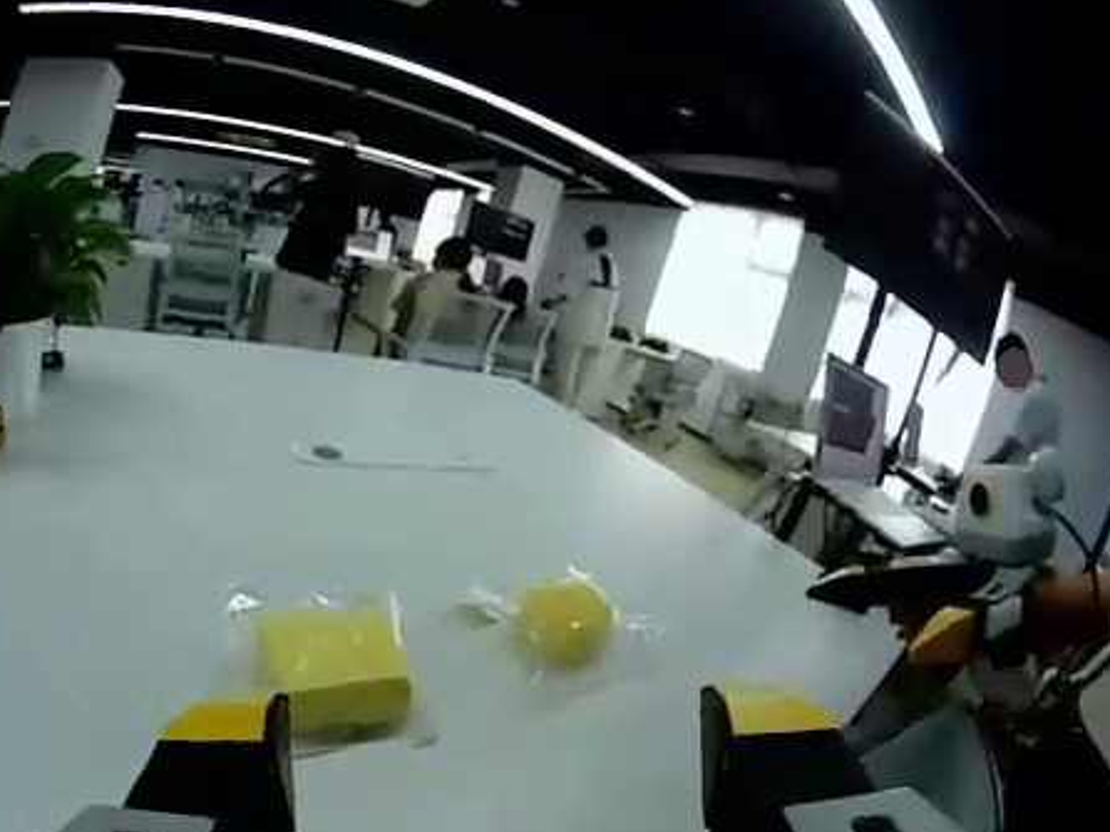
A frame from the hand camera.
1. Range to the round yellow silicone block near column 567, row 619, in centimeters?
40.7 cm.
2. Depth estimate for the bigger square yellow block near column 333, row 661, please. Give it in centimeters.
29.0 cm.
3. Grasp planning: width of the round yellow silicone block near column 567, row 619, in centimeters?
7.9 cm.
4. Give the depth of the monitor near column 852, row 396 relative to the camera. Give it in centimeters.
91.9 cm.
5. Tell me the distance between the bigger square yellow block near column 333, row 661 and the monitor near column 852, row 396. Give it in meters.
1.081 m.
